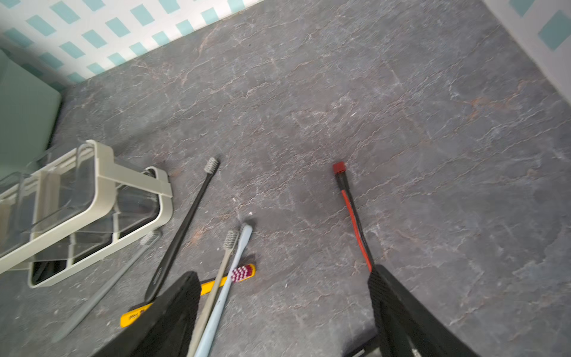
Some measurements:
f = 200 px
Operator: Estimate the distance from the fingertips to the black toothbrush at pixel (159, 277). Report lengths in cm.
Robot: 23 cm
